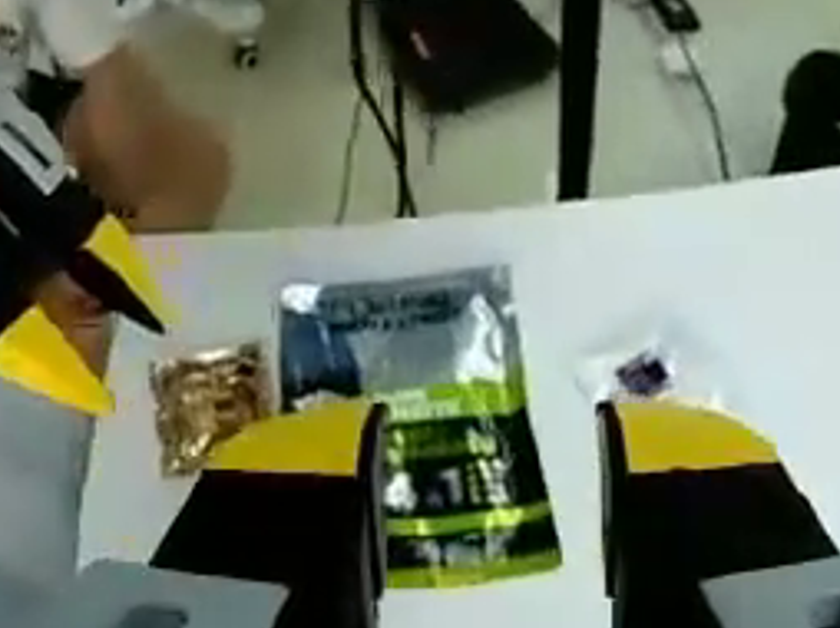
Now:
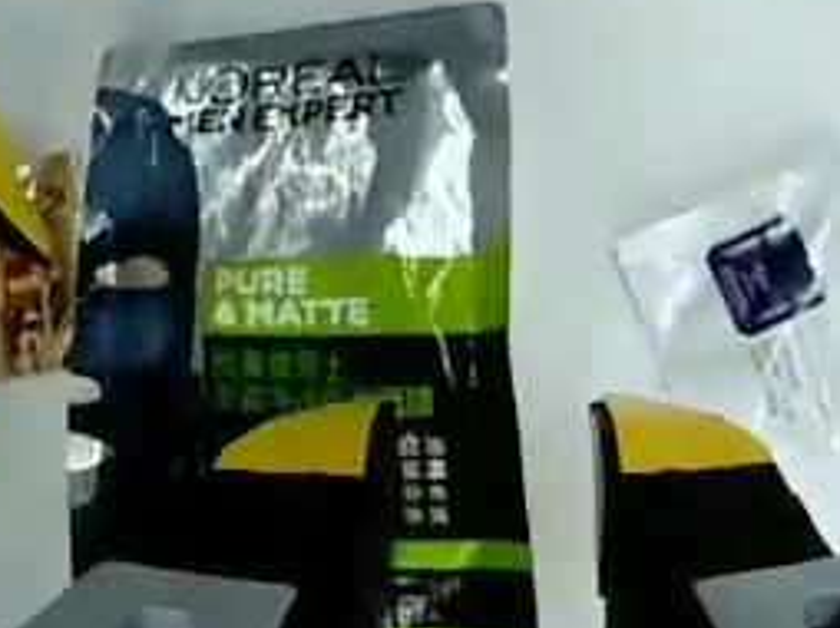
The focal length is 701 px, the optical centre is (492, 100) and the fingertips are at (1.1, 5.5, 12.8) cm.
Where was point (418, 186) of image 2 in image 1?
[470, 353]
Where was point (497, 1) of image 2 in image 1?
[506, 263]
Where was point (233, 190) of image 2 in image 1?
[372, 359]
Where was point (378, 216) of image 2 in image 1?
[451, 368]
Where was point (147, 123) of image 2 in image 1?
[314, 327]
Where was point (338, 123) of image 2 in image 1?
[422, 326]
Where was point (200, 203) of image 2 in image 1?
[358, 366]
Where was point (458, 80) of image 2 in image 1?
[490, 304]
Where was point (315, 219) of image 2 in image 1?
[419, 371]
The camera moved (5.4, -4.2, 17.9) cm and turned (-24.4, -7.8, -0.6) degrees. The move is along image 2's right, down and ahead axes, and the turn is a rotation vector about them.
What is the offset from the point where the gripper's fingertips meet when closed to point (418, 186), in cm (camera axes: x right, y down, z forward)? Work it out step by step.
In image 1: (470, 353)
Lens distortion: small
Corrected for the turn = (470, 353) rotated by (24.4, 7.8, 0.6) degrees = (565, 44)
Parallax in x = 565 − 418 = 147 px
Pixels from centre = 565 − 492 = 73 px
Depth = (focal length × move right − pixels from centre × move ahead) ÷ parallax = (701 × 5.4 − 73 × 17.9) ÷ 147 = (3785.4 − 1306.7) ÷ 147 = 2478.7 ÷ 147 = 16.9 cm
Right of the camera = (x − centre x) × depth ÷ focal length = (418 − 492) × 16.9 ÷ 701 = -1.8 cm
Down from the camera = (y − centre y) × depth ÷ focal length = (186 − 100) × 16.9 ÷ 701 = 2.1 cm
From the fingertips = (right, down, depth) − fingertips = (-1.8, 2.1, 16.9) − (1.1, 5.5, 12.8) = (-2.9, -3.4, 4.1) cm
Between the fingers? no
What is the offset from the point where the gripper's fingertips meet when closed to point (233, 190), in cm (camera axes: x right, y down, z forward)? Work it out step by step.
In image 1: (372, 359)
Lens distortion: noticeable, but triangulation still works here
Corrected for the turn = (372, 359) rotated by (24.4, 7.8, 0.6) degrees = (473, 47)
Parallax in x = 473 − 233 = 240 px
Pixels from centre = 473 − 492 = -19 px
Depth = (focal length × move right − pixels from centre × move ahead) ÷ parallax = (701 × 5.4 − (-19) × 17.9) ÷ 240 = (3785.4 − (-340.1)) ÷ 240 = 4125.5 ÷ 240 = 17.2 cm
Right of the camera ≈ -6.7 cm
Down from the camera ≈ 2.3 cm
From the fingertips = (right, down, depth) − fingertips = (-6.7, 2.3, 17.2) − (1.1, 5.5, 12.8) = (-7.8, -3.2, 4.4) cm
Between the fingers? no
